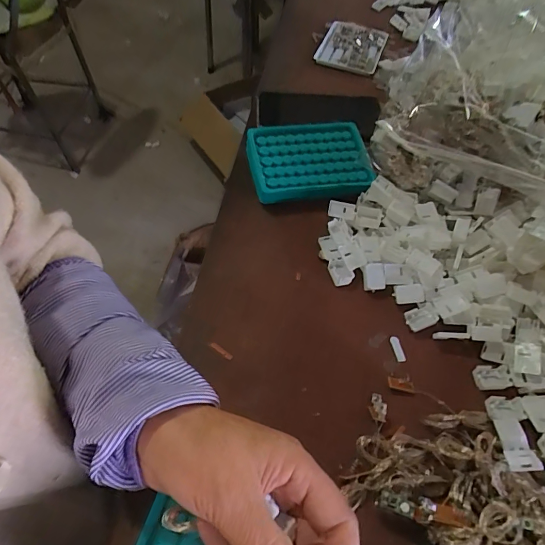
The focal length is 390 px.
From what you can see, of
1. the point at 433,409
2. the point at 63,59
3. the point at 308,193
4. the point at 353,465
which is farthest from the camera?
the point at 63,59

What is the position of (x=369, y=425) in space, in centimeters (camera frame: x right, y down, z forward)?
(7.7, 12.2, 31.3)

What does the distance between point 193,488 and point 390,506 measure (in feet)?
0.456

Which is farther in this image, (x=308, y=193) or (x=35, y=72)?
(x=35, y=72)

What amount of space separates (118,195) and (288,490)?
57.02 inches

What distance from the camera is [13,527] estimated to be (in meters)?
0.243

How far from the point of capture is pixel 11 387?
21.8 centimetres

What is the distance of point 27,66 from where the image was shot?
1520mm

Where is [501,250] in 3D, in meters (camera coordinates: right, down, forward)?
(0.218, -0.021, 0.372)

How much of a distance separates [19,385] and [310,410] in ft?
0.668

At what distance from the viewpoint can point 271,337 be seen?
0.347 metres

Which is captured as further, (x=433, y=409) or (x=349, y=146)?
(x=349, y=146)

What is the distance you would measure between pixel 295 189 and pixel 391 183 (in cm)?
10.1

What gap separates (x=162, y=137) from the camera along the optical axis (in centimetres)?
166.4

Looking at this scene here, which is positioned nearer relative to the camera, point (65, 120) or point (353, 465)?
point (353, 465)

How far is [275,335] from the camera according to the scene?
1.143 feet

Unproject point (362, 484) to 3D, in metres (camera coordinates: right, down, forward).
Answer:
(0.064, 0.150, 0.278)

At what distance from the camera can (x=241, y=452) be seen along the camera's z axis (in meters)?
0.210

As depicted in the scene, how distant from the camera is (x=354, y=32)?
2.103ft

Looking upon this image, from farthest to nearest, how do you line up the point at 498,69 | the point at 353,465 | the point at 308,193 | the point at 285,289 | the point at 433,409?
1. the point at 498,69
2. the point at 308,193
3. the point at 285,289
4. the point at 433,409
5. the point at 353,465

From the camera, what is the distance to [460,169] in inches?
15.26

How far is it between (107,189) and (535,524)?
5.058ft

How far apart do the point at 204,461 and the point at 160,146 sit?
1621 mm
